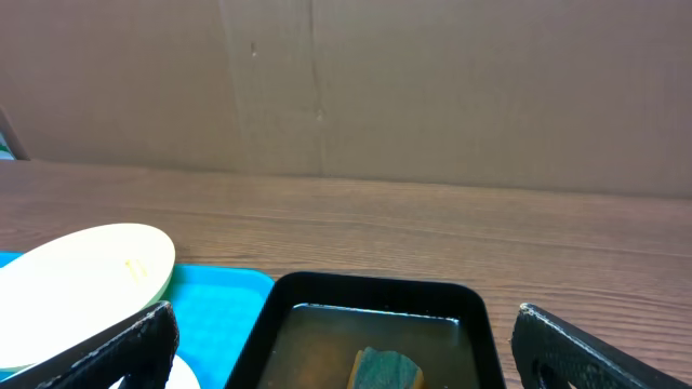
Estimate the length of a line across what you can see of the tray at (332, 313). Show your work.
Actual size: about 19.1 cm
Edge pixels: (252, 330), (490, 330)
Apparent size = 490 - 252 = 238 px
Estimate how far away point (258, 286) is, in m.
0.36
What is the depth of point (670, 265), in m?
0.39
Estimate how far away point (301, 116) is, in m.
0.60
